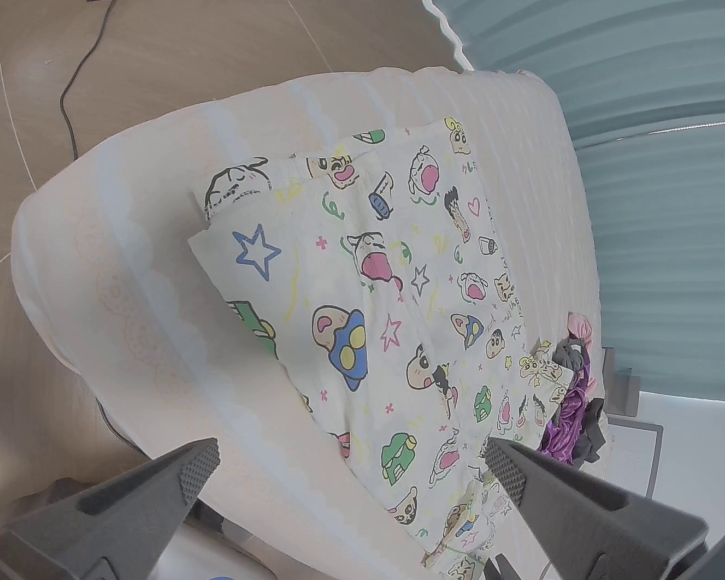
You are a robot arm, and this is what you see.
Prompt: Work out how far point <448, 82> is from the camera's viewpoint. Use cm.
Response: 34.9

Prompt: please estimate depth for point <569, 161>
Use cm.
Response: 82.2

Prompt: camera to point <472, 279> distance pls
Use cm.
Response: 31.9

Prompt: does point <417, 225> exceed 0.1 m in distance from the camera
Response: yes

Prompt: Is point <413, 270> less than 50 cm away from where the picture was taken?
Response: yes

